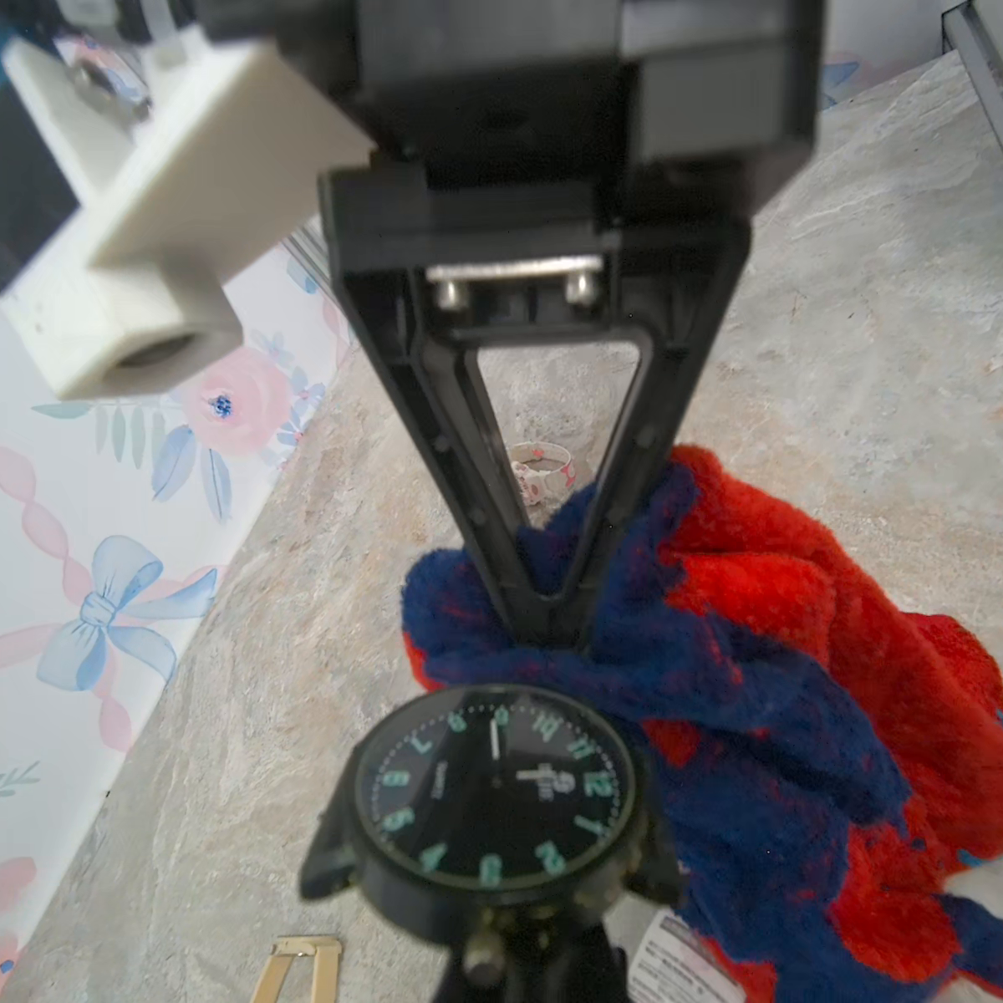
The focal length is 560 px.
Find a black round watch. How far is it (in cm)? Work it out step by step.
Location: (489, 827)
Edges: (351, 755), (623, 890)
Span in the image = √((623 − 351)² + (890 − 755)²) = 304 px
True span ≈ 3.7 cm
Depth = focal length × true span ÷ span in the image = 560 × 3.7 ÷ 304 = 6.8 cm
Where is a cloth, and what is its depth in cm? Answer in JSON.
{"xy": [818, 712], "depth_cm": 11.1}
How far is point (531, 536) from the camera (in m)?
0.11
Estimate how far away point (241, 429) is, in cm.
66.2
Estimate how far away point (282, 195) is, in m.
0.11
